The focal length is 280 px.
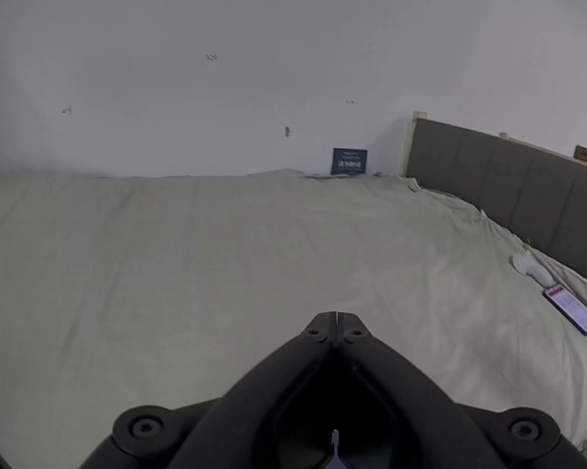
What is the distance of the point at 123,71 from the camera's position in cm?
84.3

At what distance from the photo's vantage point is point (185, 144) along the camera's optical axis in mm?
1048

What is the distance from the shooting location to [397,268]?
1.872ft

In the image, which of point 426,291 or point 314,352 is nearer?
point 314,352

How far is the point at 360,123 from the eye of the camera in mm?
1172

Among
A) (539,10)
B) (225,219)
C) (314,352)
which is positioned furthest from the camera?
(539,10)

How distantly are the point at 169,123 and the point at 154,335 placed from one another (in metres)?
0.901

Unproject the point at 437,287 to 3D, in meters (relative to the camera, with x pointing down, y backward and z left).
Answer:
(0.118, -0.511, -0.289)

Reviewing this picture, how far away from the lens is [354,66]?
3.394 feet

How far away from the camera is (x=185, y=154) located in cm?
106.8

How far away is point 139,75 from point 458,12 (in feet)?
5.246

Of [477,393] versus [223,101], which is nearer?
[477,393]

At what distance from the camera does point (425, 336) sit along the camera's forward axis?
1.341ft

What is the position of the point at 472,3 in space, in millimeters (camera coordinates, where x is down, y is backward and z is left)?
(-1269, -923, -954)

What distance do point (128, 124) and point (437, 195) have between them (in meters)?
1.258

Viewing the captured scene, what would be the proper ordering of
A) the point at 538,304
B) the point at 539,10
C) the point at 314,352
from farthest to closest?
the point at 539,10
the point at 538,304
the point at 314,352

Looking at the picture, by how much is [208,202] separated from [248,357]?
1.784 ft

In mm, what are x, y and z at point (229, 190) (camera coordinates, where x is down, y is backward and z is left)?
(-142, -910, 217)

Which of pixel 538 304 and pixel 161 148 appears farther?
pixel 161 148

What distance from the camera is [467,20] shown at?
977 millimetres

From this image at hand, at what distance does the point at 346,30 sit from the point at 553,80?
190.9cm

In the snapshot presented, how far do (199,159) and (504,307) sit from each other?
114.7 cm

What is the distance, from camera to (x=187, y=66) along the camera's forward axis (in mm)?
901
